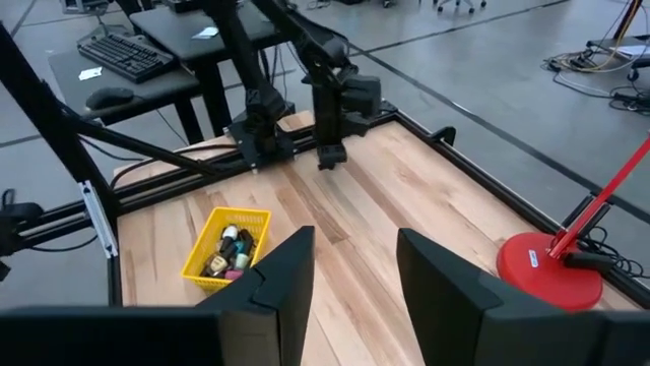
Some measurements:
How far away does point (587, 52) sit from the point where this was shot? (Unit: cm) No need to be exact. 333 cm
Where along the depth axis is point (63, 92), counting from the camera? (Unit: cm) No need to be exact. 101 cm
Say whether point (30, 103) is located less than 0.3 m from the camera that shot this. No
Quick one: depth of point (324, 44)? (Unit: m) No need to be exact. 0.57 m
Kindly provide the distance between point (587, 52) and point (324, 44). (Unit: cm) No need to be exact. 400 cm
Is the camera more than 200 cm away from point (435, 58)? Yes
